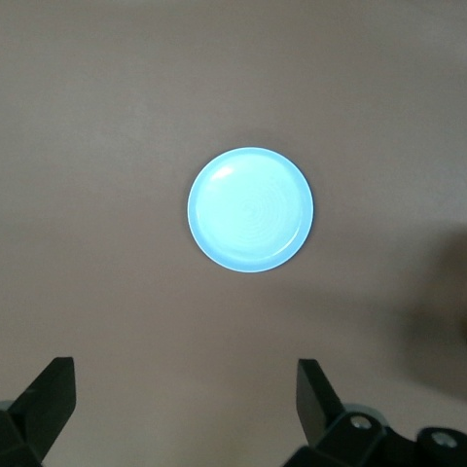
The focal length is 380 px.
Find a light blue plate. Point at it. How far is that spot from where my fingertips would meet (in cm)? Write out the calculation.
Where the fingertips would meet: at (185, 380), depth ≈ 16.4 cm
Light blue plate: at (250, 209), depth ≈ 57.3 cm
Ahead = object depth - fingertip depth = 57.3 - 16.4 = 40.9 cm
Right of the fingertips ≈ 7.3 cm
Down from the fingertips ≈ -10.5 cm
Distance = √(ahead² + right² + down²) = √(40.9² + 7.3² + (-10.5)²) = 42.9 cm
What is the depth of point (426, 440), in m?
0.10
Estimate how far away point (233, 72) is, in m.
0.55
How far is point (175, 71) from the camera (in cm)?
56.5
